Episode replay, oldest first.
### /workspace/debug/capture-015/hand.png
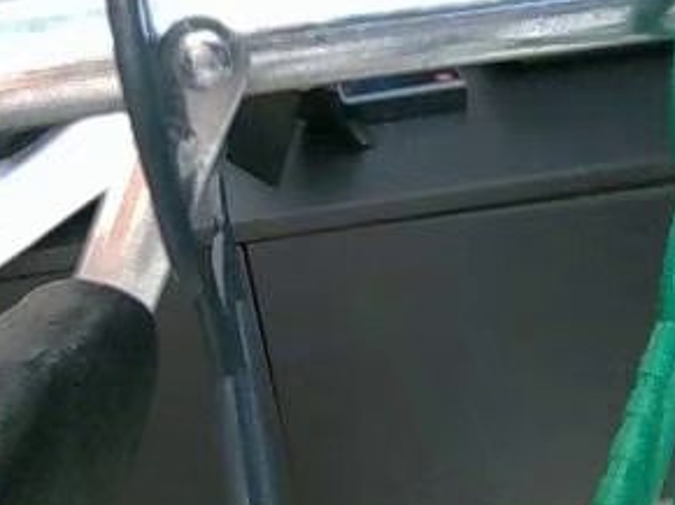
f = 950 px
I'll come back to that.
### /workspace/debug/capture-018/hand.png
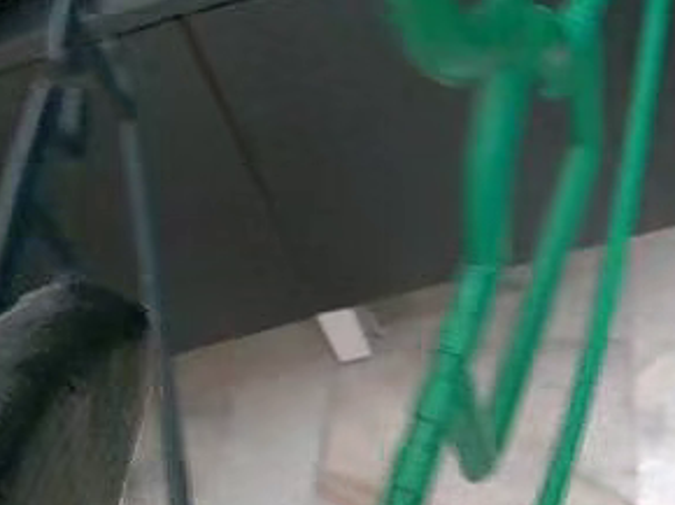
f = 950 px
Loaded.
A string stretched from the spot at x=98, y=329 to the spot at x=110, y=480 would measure 1.5 centimetres.
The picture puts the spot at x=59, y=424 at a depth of 7.6 centimetres.
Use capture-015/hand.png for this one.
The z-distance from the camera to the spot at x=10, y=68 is 16.0 centimetres.
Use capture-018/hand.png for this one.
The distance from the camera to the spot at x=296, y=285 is 77.5 centimetres.
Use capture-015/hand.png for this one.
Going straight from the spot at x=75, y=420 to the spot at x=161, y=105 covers 8.0 centimetres.
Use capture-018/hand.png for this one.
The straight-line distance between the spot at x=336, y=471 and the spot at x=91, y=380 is 90.5 centimetres.
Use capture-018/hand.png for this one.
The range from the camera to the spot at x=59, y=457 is 7.6 centimetres.
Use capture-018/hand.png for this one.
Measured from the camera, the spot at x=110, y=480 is 9.3 centimetres away.
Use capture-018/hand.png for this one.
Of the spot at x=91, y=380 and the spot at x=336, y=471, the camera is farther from the spot at x=336, y=471.
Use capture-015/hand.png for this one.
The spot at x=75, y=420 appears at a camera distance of 7.9 centimetres.
